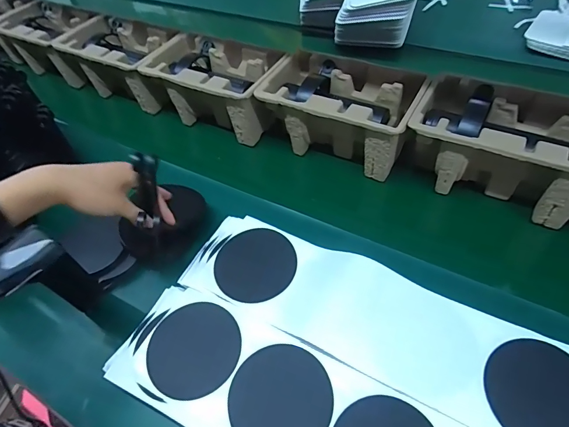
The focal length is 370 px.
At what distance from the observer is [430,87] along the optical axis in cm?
51.8

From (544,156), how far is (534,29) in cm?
50.5

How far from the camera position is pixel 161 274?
1.628 ft

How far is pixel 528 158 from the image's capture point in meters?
0.419

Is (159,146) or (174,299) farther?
(159,146)

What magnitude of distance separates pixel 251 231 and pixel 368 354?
0.192 m

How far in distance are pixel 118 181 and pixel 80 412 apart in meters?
0.243

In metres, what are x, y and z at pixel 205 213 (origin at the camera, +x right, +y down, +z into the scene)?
(-0.109, 0.000, 0.506)

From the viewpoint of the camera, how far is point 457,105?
52.2cm

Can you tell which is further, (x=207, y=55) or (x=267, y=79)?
(x=207, y=55)

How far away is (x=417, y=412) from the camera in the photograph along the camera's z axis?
319 mm

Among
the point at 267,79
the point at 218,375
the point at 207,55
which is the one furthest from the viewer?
the point at 207,55

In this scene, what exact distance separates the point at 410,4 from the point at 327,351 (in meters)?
0.692

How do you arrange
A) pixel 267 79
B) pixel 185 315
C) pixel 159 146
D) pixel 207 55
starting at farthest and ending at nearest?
1. pixel 159 146
2. pixel 207 55
3. pixel 267 79
4. pixel 185 315

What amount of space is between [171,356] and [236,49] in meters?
0.525

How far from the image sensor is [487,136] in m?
0.447

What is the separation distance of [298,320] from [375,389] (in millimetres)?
97

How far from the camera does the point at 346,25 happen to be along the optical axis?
0.788 metres

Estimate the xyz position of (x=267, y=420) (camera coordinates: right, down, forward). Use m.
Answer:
(-0.015, 0.185, 0.328)

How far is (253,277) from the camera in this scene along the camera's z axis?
1.356ft

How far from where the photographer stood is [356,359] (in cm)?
35.3

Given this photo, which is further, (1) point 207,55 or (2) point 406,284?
(1) point 207,55

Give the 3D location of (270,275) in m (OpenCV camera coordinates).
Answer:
(-0.015, 0.070, 0.412)
